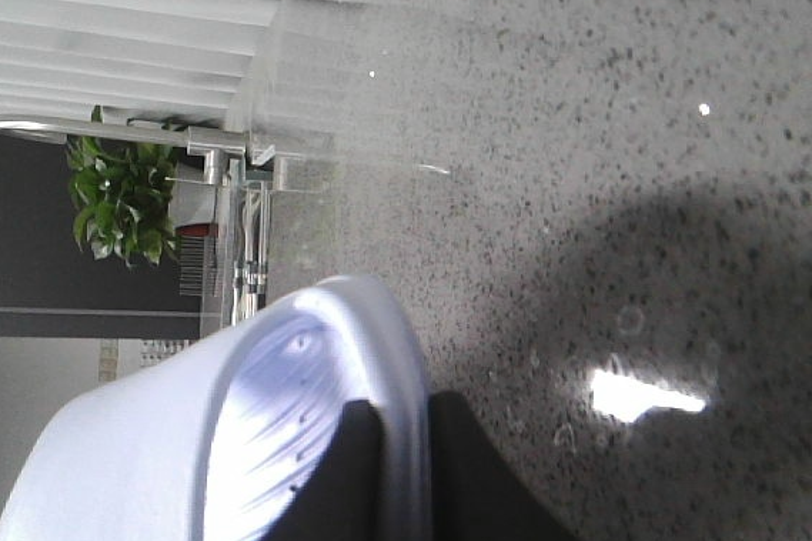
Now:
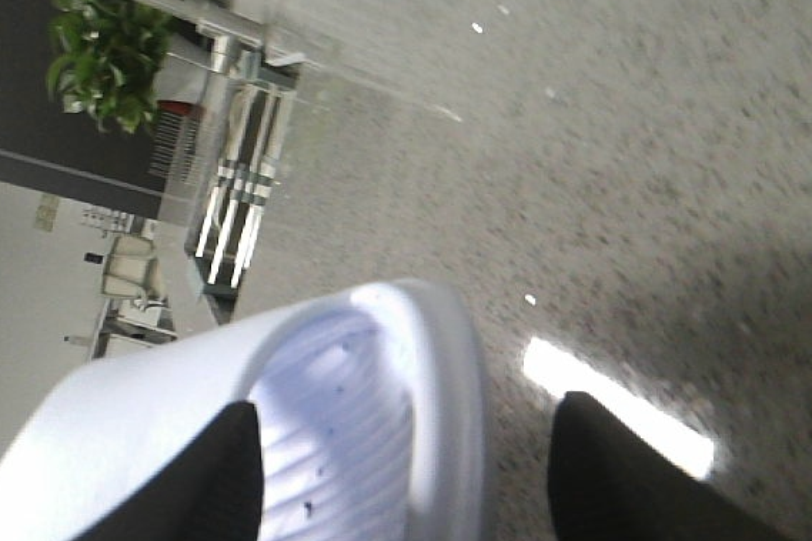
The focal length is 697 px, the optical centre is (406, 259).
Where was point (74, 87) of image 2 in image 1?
[98, 233]
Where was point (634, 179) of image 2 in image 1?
[473, 148]
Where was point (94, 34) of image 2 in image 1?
[108, 183]
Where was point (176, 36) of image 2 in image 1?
[179, 165]
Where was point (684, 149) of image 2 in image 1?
[494, 111]
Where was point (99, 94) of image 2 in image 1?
[121, 234]
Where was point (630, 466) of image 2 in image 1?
on the gripper
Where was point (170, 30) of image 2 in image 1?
[173, 162]
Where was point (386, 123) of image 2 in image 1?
[331, 177]
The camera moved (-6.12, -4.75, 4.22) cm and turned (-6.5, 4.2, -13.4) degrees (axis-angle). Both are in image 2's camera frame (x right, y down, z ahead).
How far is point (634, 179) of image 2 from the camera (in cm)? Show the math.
Same point in image 1: (473, 148)
Lens distortion: small
With the camera's turn undone = (473, 148) rotated by (6.5, -4.2, 13.4) degrees = (457, 80)
Shift in x = 457 - 634 = -177 px
Pixels from centre = 457 - 406 = 51 px
Depth = (focal length * move right - pixels from centre * move ahead) / shift = (697 * (-6.12) - 51 * 4.22) / (-177) = (-4265.64 - 215.22) / (-177) = -4480.86 / (-177) = 25.3 cm
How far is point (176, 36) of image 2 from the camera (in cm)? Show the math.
Same point in image 1: (179, 165)
Lens distortion: small
With the camera's turn undone = (179, 165) rotated by (6.5, -4.2, 13.4) degrees = (154, 20)
Shift in x = 154 - 176 = -22 px
Pixels from centre = 154 - 406 = -252 px
Depth = (focal length * move right - pixels from centre * move ahead) / shift = (697 * (-6.12) - (-252) * 4.22) / (-22) = (-4265.64 - (-1063.44)) / (-22) = -3202.2 / (-22) = 145.6 cm
